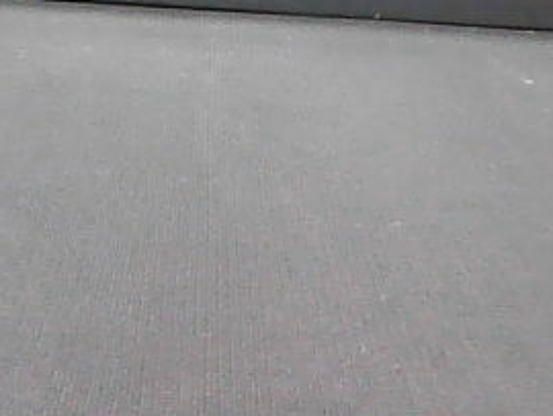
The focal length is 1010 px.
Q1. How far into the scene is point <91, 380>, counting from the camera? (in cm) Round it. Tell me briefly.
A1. From the lens, point <91, 380> is about 38 cm away.

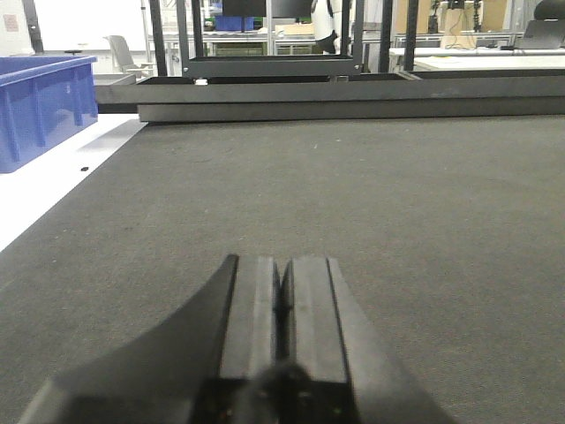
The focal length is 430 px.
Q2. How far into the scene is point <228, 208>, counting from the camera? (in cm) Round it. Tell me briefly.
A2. From the lens, point <228, 208> is about 55 cm away.

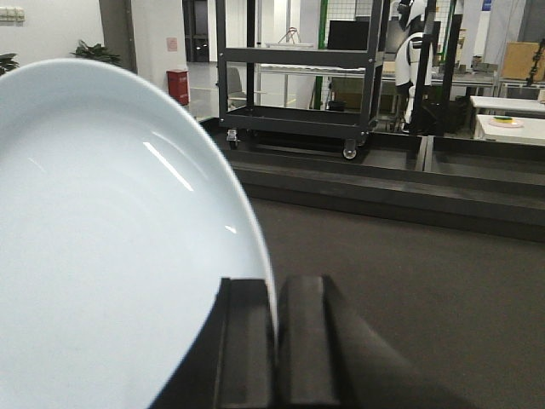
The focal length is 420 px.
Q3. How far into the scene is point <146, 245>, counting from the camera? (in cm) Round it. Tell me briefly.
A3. From the lens, point <146, 245> is about 17 cm away.

